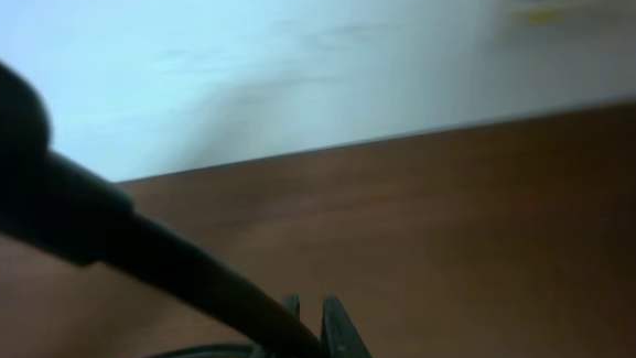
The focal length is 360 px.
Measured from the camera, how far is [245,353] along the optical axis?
40.4 centimetres

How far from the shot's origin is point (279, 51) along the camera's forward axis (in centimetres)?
40.1

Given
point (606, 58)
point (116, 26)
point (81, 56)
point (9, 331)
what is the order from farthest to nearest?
point (9, 331)
point (606, 58)
point (81, 56)
point (116, 26)

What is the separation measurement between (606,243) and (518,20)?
0.27 metres

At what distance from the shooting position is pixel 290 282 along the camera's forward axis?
1.445ft

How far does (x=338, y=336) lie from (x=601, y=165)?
523mm

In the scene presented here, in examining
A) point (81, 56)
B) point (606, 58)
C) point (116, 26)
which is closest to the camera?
point (116, 26)

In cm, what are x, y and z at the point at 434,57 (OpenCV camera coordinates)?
(13.6, -14.1, 41.8)

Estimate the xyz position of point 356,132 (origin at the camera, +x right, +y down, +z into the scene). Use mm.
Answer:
(56, -67, 521)

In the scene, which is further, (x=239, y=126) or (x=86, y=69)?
(x=239, y=126)

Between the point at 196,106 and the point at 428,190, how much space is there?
0.32 metres

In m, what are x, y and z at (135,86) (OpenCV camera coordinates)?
(-0.224, -0.113, 0.433)

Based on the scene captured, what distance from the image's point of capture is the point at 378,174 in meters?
0.50

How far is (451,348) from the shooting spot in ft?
1.21

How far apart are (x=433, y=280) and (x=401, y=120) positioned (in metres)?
0.22

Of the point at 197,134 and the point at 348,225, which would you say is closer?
the point at 348,225

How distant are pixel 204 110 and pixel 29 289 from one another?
1.193ft

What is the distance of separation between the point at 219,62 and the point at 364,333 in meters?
0.35

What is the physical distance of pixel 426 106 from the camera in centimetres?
48.2

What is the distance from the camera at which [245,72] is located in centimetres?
42.3

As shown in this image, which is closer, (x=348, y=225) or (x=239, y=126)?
(x=348, y=225)

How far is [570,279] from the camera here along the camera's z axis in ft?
1.27

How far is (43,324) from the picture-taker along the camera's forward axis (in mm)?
468
